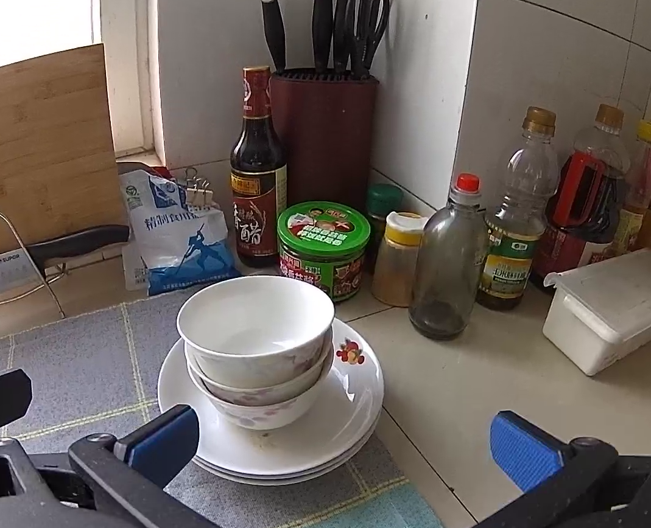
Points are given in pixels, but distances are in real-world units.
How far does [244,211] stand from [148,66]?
0.280 metres

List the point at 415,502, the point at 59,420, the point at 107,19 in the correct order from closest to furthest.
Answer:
the point at 415,502, the point at 59,420, the point at 107,19

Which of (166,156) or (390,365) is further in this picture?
(166,156)

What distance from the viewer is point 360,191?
0.590m

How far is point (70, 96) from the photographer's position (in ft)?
1.463

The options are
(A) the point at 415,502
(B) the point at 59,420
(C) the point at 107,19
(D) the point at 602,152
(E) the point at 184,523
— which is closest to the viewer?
(E) the point at 184,523

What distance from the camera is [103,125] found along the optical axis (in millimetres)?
475

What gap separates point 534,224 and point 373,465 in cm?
30.9

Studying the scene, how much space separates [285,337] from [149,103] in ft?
1.503

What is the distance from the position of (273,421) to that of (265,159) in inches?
12.05

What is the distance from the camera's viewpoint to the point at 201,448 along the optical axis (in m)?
0.316

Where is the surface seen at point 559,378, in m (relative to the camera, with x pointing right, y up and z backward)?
(0.246, -0.116, -0.421)

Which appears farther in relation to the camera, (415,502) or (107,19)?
(107,19)

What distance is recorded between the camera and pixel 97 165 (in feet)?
1.577

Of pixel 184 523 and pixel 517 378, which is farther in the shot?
pixel 517 378

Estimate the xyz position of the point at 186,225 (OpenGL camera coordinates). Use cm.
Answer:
(-16.5, 4.7, -52.2)

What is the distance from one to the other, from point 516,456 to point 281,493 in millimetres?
249

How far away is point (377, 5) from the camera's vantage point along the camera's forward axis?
0.461 m

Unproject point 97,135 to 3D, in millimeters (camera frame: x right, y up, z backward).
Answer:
(-268, 156, -473)

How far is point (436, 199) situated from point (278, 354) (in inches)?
11.56

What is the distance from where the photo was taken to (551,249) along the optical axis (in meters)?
0.519

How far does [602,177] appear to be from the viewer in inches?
18.17

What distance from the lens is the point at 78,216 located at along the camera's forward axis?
478 mm
